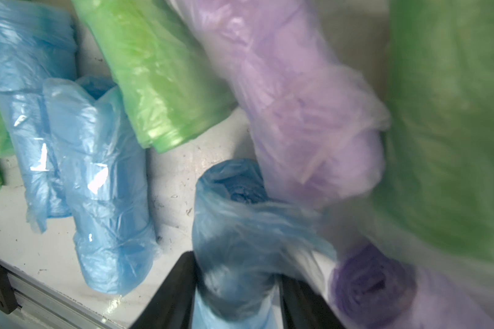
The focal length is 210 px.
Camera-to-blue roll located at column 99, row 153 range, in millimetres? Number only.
92
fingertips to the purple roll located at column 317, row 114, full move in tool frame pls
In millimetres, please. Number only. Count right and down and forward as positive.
(20, -70, -10)
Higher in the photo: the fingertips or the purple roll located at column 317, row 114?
The purple roll located at column 317, row 114
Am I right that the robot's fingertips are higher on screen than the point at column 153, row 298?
Yes
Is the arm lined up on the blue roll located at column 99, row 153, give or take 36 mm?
No
